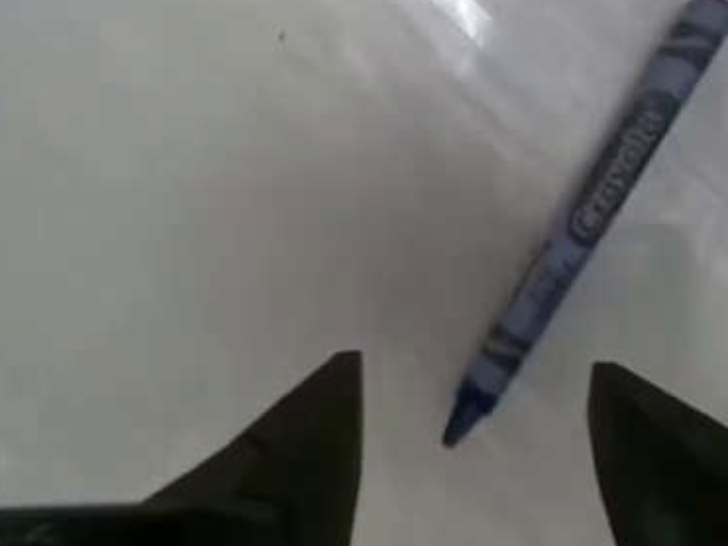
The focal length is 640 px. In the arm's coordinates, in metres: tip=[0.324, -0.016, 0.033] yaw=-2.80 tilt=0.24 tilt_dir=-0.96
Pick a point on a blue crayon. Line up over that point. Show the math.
Blue crayon: pixel (709, 16)
Where the gripper would land: (480, 380)
Gap right in the picture ≈ 0.037 m
Gap up in the picture ≈ 0.062 m
Picture right, in the arm's axes = (cos(yaw), sin(yaw)) = (cos(-2.80), sin(-2.80)) = (-0.942, -0.335)
Picture up, in the arm's axes = (-sin(yaw), cos(yaw)) = (0.335, -0.942)
Move = gap right × picture right + gap up × picture up = 0.037 × (-0.942, -0.335) + 0.062 × (0.335, -0.942) = (-0.014, -0.071) m
Goal = tip + move = (0.324, -0.016) + (-0.014, -0.071) = (0.310, -0.087) m
Length of the move = √((-0.014)² + (-0.071)²) = 0.072 m
Already lined up (within 0.02 m)? 0.072 ≥ 0.02, so no
